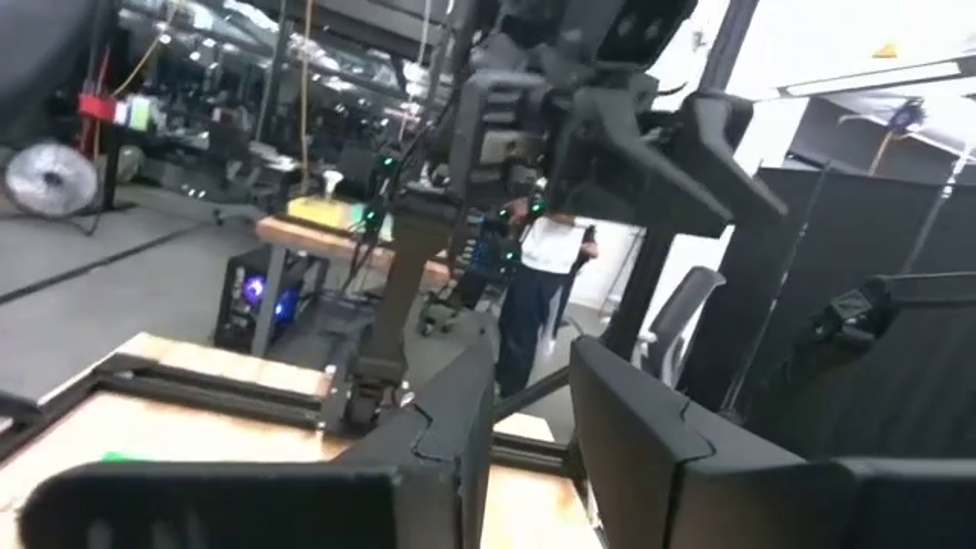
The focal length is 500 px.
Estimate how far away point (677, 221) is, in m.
0.204
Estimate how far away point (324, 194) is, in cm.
243.4
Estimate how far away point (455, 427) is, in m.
0.067
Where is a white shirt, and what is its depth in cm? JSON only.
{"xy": [554, 238], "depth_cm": 217.0}
